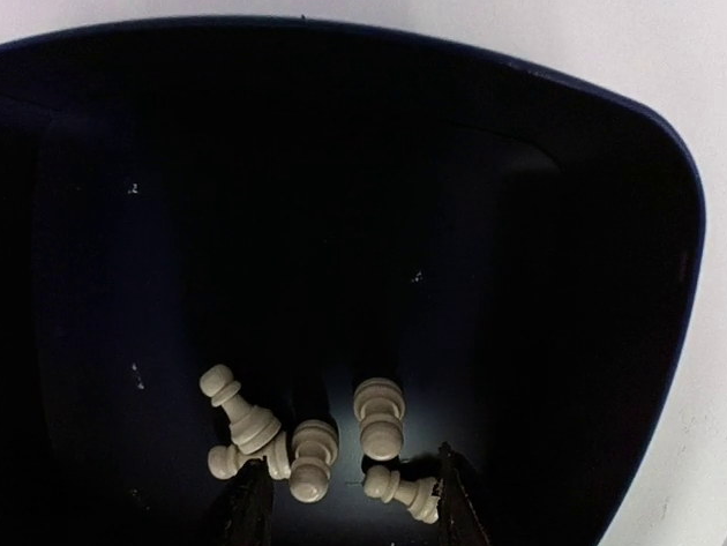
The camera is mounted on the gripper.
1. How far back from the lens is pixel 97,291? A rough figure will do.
11 centimetres
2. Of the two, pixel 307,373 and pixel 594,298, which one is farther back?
pixel 307,373
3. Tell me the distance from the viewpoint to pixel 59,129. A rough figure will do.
10 centimetres
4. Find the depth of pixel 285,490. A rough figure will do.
12 centimetres
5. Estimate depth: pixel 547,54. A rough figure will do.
11 centimetres
